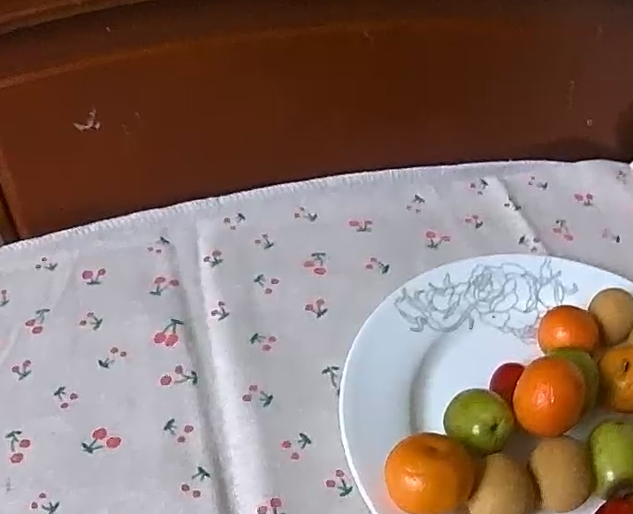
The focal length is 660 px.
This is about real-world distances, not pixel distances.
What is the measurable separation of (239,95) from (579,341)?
21.9cm

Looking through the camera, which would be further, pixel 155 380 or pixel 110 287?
pixel 110 287

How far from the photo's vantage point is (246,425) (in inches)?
10.91

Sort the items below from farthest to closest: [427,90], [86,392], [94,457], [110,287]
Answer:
[427,90]
[110,287]
[86,392]
[94,457]

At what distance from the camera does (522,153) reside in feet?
1.411

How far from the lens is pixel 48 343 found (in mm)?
317

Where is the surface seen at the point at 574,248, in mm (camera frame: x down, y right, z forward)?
(-10, 151, 371)

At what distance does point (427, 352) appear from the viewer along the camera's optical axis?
0.299m

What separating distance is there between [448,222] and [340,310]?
99 mm

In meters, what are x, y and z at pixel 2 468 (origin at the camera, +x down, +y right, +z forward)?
(0.089, -0.142, 0.261)

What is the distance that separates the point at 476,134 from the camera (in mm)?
413

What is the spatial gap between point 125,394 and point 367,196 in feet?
0.616

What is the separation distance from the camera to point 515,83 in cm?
39.2

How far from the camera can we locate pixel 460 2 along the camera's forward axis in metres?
0.347

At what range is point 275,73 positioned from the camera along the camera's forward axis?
35.7 cm

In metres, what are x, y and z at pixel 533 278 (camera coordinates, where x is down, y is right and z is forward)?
(0.008, 0.113, 0.333)

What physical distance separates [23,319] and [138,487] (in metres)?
0.130

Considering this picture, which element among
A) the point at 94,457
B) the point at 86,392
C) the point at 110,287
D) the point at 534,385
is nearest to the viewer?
the point at 534,385

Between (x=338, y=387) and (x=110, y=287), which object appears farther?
(x=110, y=287)

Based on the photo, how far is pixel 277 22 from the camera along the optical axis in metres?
0.336

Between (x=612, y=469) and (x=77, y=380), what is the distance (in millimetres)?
243

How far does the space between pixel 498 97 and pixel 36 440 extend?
326 mm

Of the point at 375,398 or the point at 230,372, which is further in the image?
the point at 230,372
